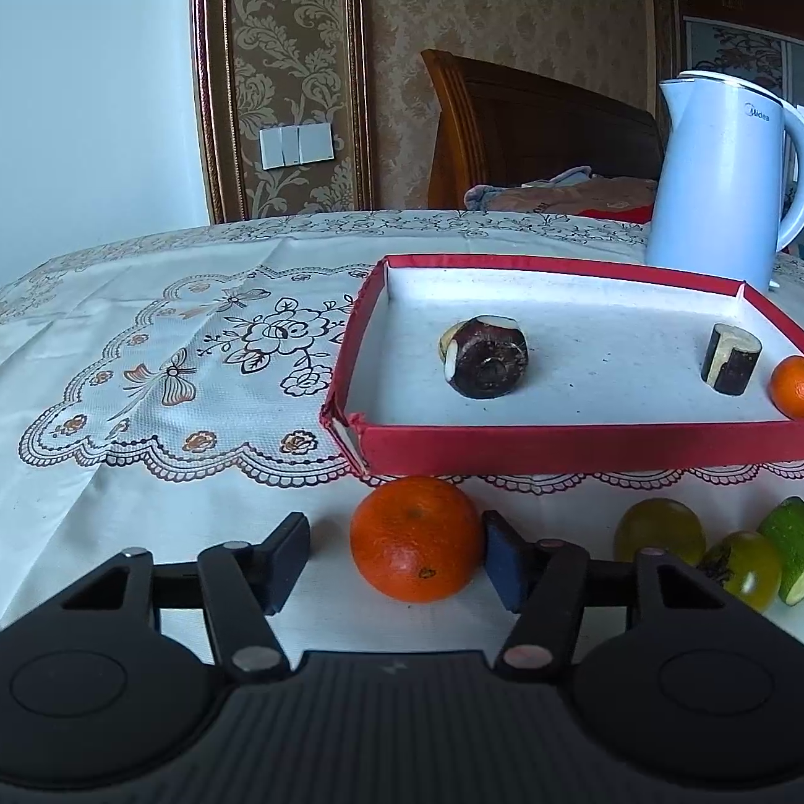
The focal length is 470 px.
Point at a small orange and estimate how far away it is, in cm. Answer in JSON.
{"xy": [417, 540], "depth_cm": 12.8}
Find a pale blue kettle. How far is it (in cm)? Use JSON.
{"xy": [715, 213], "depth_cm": 33.5}
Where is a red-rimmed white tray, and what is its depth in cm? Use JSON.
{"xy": [613, 392], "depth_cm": 23.9}
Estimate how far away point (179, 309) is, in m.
0.36
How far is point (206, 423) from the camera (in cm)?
22.9
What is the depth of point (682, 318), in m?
0.31
